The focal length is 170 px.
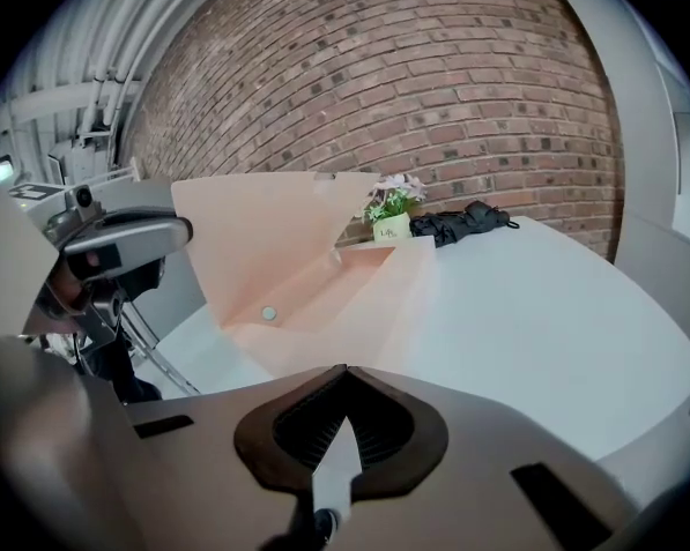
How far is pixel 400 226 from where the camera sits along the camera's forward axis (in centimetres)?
49.0

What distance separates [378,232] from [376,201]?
9.6cm

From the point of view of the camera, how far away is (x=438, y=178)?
47.5 cm

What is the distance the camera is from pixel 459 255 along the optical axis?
32.3 cm

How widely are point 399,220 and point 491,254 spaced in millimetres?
269

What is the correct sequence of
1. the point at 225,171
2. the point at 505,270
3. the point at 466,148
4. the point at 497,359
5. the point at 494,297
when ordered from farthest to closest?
the point at 225,171 → the point at 466,148 → the point at 505,270 → the point at 494,297 → the point at 497,359

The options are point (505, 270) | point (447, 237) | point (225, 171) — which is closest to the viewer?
point (505, 270)

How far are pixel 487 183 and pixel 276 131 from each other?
756 millimetres

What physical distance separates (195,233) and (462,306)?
1.040ft

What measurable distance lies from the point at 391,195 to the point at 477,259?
272 millimetres

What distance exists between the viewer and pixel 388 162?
1.631ft

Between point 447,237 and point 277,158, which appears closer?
point 447,237

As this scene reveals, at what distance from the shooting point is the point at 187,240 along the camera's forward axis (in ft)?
0.38

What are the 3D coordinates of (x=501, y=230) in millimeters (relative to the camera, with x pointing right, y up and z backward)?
(401, 119, -354)

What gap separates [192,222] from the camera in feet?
0.38

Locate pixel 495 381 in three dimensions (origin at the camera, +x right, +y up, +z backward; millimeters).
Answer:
(141, -99, -116)

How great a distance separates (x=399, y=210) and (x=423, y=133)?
0.27 m

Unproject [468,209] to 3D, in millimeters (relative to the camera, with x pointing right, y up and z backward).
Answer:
(313, 170, -375)

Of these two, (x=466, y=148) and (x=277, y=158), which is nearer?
(x=466, y=148)

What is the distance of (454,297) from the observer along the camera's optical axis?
232 mm

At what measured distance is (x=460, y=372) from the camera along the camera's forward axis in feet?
0.46

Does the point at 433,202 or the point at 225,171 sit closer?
the point at 433,202

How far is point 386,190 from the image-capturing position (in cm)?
43.7
